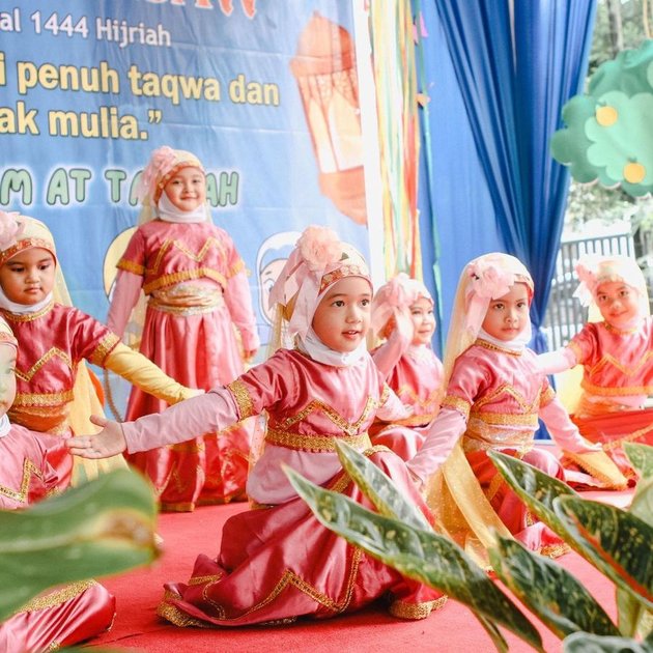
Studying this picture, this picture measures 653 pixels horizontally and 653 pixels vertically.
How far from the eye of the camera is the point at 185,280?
4.43 m

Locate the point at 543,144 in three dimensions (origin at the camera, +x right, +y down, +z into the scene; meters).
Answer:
(1.34, -1.12, 6.41)

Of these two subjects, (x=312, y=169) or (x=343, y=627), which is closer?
(x=343, y=627)

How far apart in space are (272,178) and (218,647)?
11.8 ft

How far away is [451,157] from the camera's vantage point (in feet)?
21.6

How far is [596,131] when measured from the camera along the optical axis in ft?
5.02

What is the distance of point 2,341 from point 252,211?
3.31 metres

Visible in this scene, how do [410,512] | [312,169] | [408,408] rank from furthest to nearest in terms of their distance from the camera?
[312,169] → [408,408] → [410,512]

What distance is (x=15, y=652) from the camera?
2.24m

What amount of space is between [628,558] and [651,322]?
424 centimetres

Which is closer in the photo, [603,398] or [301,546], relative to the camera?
[301,546]

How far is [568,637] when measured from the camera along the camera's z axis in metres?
0.54

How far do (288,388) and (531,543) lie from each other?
931 mm

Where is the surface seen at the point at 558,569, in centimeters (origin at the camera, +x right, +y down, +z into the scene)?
(14, 15, 62)

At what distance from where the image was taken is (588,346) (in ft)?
15.2

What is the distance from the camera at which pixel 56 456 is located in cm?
318

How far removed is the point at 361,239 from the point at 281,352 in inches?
125

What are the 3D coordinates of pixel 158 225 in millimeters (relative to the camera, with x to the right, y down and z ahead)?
(-720, -432, 4445)

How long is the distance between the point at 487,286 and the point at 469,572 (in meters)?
2.70

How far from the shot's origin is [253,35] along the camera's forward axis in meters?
5.65

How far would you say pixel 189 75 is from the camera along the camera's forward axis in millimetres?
5426

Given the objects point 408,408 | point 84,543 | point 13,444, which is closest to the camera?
point 84,543
